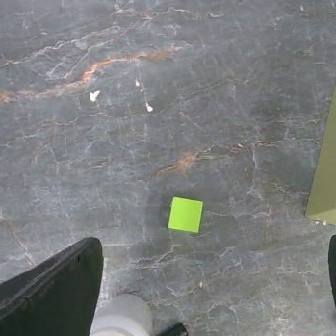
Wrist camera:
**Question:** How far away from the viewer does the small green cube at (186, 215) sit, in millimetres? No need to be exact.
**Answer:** 328

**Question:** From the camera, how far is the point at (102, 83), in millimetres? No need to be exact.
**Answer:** 374

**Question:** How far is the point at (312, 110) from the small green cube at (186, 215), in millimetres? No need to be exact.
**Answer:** 157

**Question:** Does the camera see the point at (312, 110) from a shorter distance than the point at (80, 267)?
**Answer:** No

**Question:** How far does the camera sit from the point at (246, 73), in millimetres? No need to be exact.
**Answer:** 381

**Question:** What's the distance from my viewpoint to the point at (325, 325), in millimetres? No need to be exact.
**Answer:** 336

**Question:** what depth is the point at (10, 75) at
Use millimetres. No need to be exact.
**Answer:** 372

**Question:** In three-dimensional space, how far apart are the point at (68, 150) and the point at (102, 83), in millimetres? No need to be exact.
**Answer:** 66

